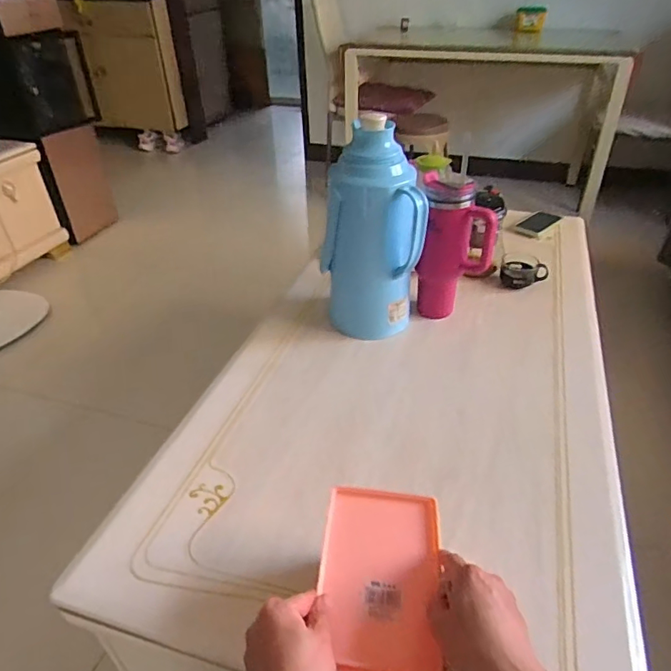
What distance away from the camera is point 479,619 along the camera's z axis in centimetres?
38.0

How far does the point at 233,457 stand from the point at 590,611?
48.4cm

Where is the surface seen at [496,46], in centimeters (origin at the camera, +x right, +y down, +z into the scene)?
(74.8, -133.6, 235.5)

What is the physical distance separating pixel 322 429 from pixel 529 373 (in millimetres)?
367

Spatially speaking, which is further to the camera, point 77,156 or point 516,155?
point 516,155

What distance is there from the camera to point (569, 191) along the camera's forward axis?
2.543 metres

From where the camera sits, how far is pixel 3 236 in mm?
2009

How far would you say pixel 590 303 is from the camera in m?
1.028

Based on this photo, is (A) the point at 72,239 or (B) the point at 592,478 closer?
(B) the point at 592,478

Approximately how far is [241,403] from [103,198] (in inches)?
74.15

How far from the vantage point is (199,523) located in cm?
65.7

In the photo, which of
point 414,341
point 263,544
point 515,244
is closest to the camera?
point 263,544

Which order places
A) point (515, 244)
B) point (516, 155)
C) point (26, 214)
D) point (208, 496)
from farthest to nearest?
point (516, 155) → point (26, 214) → point (515, 244) → point (208, 496)

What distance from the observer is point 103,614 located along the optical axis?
22.84 inches

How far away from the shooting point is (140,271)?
2.668 meters

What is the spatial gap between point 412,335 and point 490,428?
9.79 inches

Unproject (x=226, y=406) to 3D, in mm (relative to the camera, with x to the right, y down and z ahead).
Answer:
(-174, 115, 827)

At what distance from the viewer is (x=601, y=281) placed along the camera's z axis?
8.665 feet

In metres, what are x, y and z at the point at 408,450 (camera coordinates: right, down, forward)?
(0.106, 0.167, 0.744)

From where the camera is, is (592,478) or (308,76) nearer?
(592,478)

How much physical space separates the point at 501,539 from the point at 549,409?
24.5 cm

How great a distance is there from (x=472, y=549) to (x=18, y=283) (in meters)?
2.166

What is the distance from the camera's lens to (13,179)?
1.966 meters
